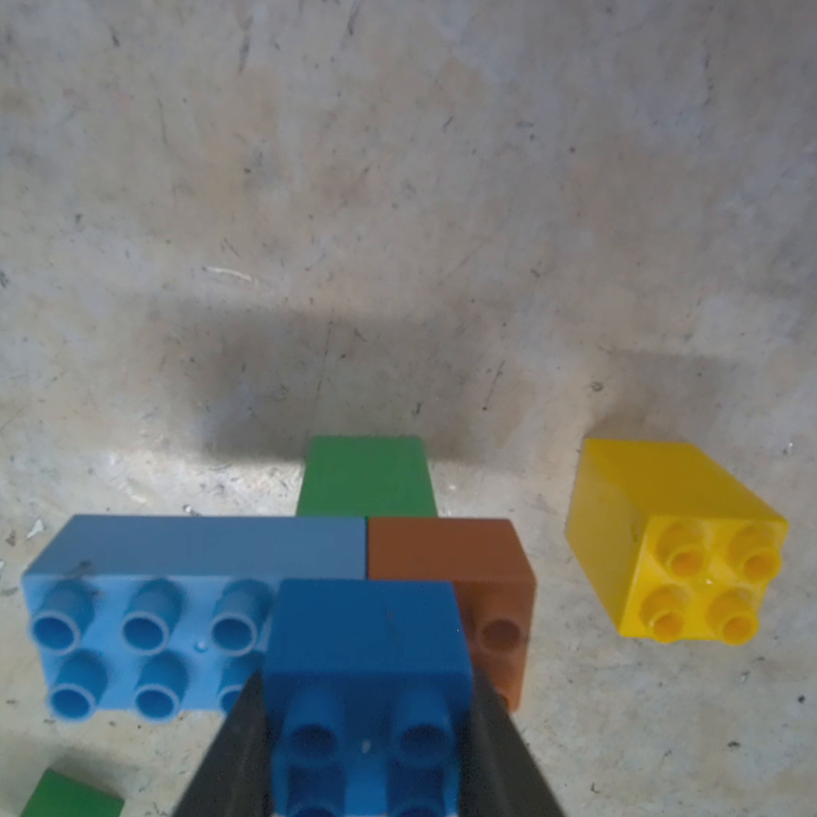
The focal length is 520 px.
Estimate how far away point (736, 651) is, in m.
0.17
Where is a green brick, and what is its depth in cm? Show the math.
Location: (369, 475)
Edges: (303, 476), (430, 476)
Size in the image = 430 − 303 = 127 px
Physical size ≈ 3.2 cm
Distance = focal length × physical size ÷ size in the image = 520 × 3.2 ÷ 127 = 13.1 cm
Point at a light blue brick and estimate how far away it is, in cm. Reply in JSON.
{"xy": [150, 613], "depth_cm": 9.3}
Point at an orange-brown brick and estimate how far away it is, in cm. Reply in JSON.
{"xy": [449, 555], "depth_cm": 10.7}
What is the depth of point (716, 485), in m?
0.13
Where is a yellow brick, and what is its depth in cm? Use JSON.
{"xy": [679, 540], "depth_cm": 11.4}
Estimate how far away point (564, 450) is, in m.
0.15
